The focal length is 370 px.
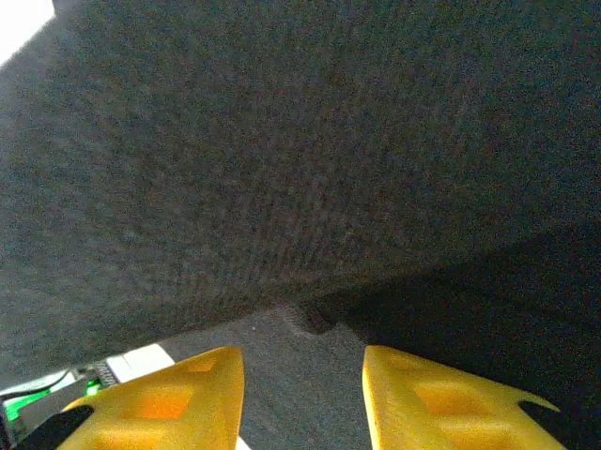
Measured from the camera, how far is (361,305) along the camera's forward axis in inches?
3.79

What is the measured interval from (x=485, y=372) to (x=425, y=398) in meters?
0.02

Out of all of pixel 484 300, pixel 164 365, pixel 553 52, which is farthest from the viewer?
pixel 164 365

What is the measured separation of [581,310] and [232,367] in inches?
2.67

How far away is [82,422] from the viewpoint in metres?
0.06

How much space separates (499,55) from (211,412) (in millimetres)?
74

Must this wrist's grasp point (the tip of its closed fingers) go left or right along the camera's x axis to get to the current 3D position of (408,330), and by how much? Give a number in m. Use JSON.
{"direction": "right", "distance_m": 0.025}

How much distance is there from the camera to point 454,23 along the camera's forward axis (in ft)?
0.17

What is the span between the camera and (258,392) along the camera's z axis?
0.14m

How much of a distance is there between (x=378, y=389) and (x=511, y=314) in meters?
0.03

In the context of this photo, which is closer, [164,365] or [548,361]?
[548,361]

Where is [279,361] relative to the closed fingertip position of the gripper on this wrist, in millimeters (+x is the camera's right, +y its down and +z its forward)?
(-7, 12, 35)

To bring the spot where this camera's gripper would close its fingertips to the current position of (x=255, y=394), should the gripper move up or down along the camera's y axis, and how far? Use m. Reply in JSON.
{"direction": "down", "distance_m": 0.031}

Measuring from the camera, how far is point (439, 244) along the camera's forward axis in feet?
0.21

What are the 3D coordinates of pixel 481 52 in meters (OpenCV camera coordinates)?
(0.027, -0.026, 0.054)

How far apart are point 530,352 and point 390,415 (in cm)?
3.0

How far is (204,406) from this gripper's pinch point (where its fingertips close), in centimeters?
3.5

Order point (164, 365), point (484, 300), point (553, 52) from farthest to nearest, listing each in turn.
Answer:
1. point (164, 365)
2. point (484, 300)
3. point (553, 52)

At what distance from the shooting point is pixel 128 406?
65 mm

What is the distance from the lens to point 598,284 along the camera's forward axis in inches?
2.37

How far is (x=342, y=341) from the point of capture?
4.10 inches

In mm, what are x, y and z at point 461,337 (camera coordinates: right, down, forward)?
(36, 24, 79)

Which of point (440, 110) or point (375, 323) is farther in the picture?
point (375, 323)

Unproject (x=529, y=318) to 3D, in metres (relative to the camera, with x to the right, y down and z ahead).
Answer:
(0.044, 0.017, 0.069)

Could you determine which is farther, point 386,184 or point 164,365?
point 164,365

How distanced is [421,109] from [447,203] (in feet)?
0.05

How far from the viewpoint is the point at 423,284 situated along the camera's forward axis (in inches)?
3.25
